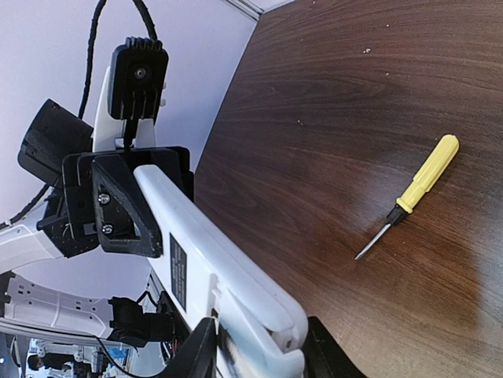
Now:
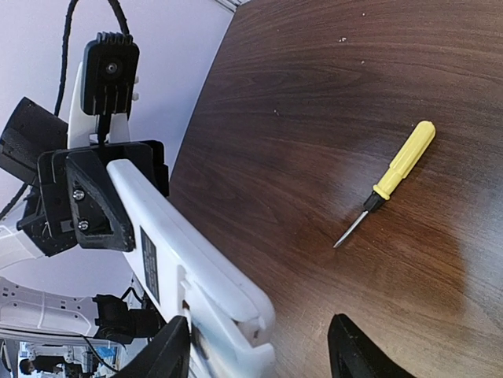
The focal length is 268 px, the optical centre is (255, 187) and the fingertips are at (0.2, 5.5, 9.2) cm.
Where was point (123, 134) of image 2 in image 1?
[149, 139]
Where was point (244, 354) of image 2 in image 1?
[275, 360]
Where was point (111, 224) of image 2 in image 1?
[138, 230]
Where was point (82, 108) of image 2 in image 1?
[109, 112]
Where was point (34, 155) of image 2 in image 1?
[58, 157]
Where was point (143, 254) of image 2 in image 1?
[171, 261]
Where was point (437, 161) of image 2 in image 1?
[460, 175]
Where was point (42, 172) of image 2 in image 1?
[66, 175]
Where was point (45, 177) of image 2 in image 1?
[70, 180]
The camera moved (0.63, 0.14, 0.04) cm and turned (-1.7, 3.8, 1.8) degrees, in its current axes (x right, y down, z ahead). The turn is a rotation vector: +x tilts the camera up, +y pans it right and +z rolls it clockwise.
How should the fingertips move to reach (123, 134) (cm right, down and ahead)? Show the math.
In image 1: (149, 139)
Lens distortion: too large to triangulate
Estimated depth ≈ 18.1 cm
Right of the camera ≈ -9.9 cm
Down from the camera ≈ -4.0 cm
From the fingertips = (right, down, depth) - fingertips = (-9.9, -4.0, 18.1) - (0.2, 5.5, 9.2) = (-10.1, -9.5, 8.9) cm
Between the fingers? no
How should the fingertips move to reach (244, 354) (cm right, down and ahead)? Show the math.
In image 1: (275, 360)
Lens distortion: too large to triangulate
Estimated depth ≈ 6.5 cm
Right of the camera ≈ -0.3 cm
Down from the camera ≈ 4.7 cm
From the fingertips = (right, down, depth) - fingertips = (-0.3, 4.7, 6.5) - (0.2, 5.5, 9.2) = (-0.5, -0.8, -2.7) cm
Between the fingers? no
